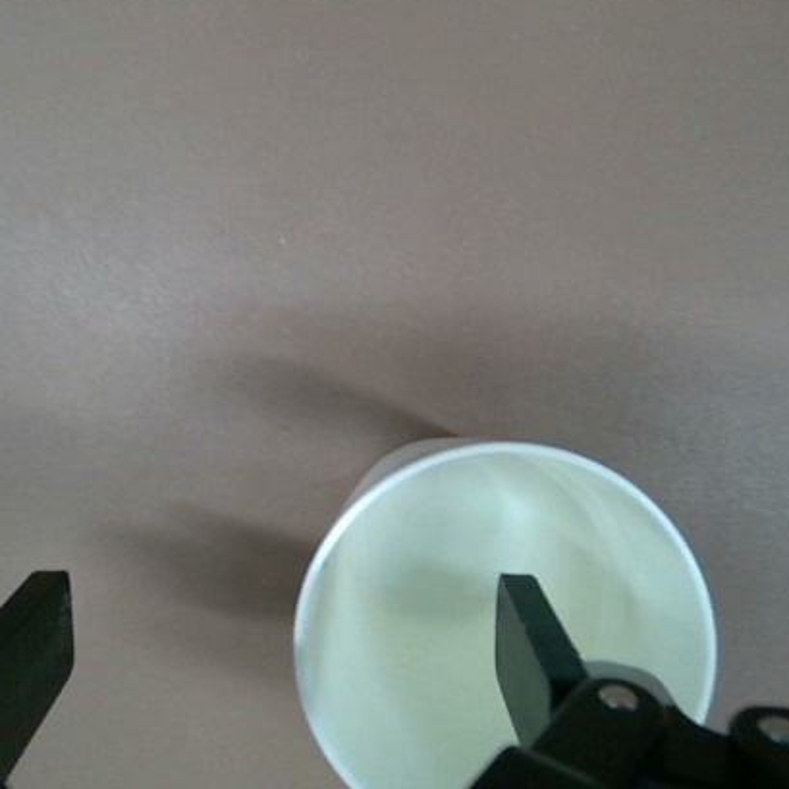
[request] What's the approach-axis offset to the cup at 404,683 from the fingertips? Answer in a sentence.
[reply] The approach-axis offset between the TCP and the cup at 404,683 is 31 millimeters.
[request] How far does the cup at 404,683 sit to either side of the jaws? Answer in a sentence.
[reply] The lateral shift required before the jaws line up with the cup at 404,683 is 30 millimeters to the right.
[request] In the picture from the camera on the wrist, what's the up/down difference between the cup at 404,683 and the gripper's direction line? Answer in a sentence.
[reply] Measured in the wrist cam image, the cup at 404,683's vertical distance from the end effector's aim line is 34 millimeters down.
